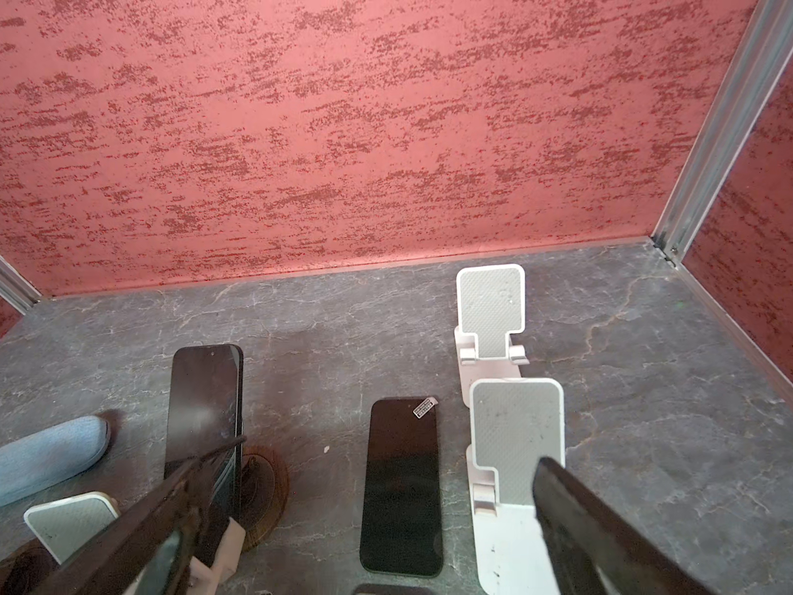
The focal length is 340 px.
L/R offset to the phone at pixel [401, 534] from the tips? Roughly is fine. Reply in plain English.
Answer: I'd say 4 centimeters to the right.
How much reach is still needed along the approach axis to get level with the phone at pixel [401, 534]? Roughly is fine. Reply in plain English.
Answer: About 11 centimeters.
